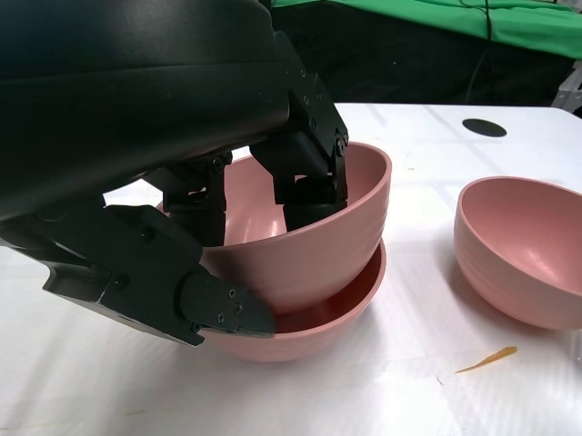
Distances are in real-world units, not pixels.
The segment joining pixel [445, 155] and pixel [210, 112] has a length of 41 centimeters.
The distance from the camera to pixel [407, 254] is 28 centimeters.
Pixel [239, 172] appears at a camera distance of 22 centimeters.
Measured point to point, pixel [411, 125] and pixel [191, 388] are 43 centimeters apart.
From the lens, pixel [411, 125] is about 49 centimeters away.
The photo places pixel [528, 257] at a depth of 28 centimeters.
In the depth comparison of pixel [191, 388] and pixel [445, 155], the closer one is pixel [191, 388].
